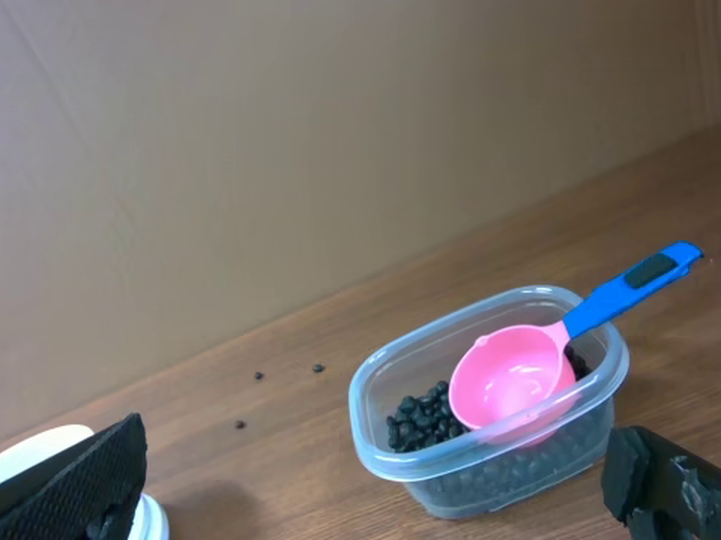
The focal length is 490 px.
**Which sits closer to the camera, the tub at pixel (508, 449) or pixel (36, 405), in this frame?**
the tub at pixel (508, 449)

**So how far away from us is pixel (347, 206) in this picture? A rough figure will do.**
61 cm

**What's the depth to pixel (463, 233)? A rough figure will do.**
63 cm

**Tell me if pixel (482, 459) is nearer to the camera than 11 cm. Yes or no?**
no

